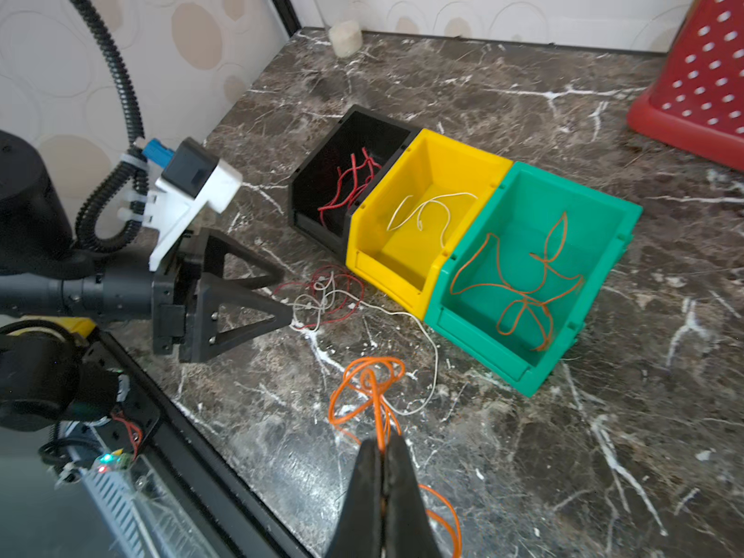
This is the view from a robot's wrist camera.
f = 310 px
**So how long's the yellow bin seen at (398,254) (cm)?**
Around 18.2 centimetres.

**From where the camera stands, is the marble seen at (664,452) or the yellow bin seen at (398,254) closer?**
The marble.

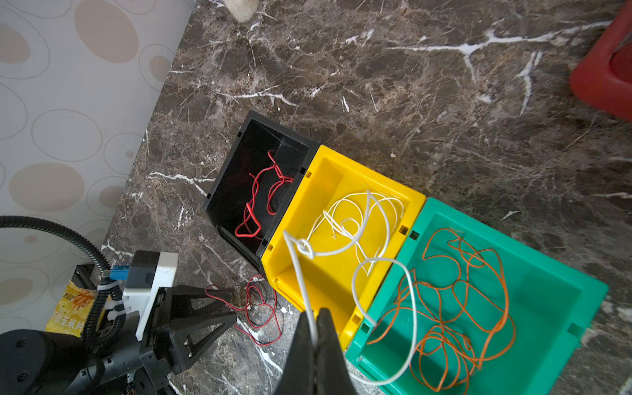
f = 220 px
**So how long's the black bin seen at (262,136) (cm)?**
Around 17.8 centimetres.

